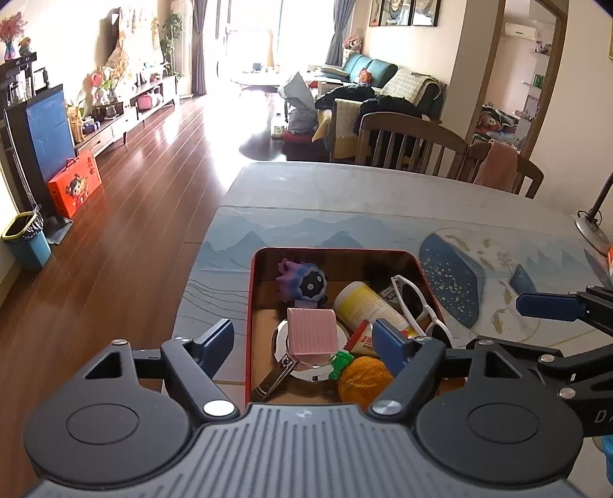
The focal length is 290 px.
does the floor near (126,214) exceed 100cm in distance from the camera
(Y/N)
Y
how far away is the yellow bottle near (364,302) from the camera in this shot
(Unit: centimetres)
By my estimate, the yellow bottle near (364,302) is 27.1cm from the camera.
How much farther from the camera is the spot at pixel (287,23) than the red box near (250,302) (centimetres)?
The distance from the camera to the spot at pixel (287,23) exceeds that to the red box near (250,302) by 315.0cm.
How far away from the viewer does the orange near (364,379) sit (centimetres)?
Looking through the camera, the orange near (364,379) is about 20.7cm away.
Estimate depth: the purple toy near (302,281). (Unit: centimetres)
The depth of the purple toy near (302,281) is 28.2cm.
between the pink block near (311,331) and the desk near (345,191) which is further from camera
From the camera's viewpoint, the farther of the pink block near (311,331) and the desk near (345,191) is the desk.
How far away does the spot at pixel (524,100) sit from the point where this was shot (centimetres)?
The distance between the lens and the spot at pixel (524,100) is 249.6cm.
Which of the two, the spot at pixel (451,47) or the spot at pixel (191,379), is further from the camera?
Depth comparison of the spot at pixel (451,47) and the spot at pixel (191,379): the farther is the spot at pixel (451,47).
